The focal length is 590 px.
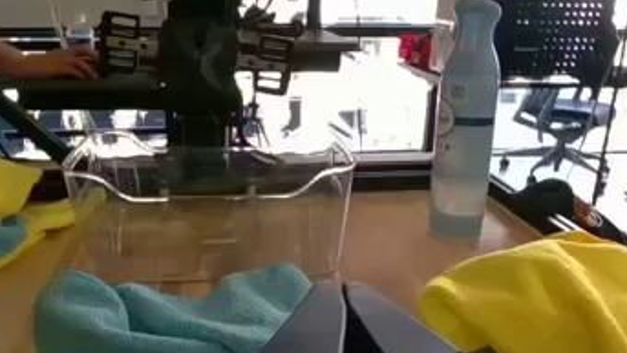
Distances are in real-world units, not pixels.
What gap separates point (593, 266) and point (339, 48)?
1.131 feet

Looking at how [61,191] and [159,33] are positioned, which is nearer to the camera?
[159,33]

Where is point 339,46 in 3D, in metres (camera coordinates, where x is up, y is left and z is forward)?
(0.133, -0.025, 0.622)

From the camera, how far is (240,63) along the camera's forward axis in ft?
1.909

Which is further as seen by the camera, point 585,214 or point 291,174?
point 585,214

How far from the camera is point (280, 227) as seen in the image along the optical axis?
50.9cm

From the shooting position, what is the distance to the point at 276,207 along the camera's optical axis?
0.502m

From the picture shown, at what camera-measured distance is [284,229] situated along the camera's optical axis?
511 mm

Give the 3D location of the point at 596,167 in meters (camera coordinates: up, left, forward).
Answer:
(0.047, -1.602, 3.434)

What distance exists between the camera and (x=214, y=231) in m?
0.502

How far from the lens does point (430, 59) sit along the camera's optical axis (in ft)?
9.575

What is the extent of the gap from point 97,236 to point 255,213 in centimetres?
14.1

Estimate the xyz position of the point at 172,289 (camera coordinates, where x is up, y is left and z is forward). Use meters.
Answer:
(-0.098, 0.122, 0.503)

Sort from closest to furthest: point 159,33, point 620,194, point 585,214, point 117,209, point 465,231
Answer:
point 117,209
point 159,33
point 465,231
point 585,214
point 620,194

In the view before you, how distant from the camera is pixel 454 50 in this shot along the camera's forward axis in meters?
0.597

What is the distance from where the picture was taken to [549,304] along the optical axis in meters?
0.336

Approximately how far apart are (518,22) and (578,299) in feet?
7.244

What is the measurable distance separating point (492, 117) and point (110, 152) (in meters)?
0.372

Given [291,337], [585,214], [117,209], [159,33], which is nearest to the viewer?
[291,337]

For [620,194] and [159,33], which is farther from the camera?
[620,194]

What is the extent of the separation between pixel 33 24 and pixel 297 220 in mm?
3251

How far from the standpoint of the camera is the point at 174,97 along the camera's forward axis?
52.4 centimetres

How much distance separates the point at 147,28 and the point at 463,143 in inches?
12.95
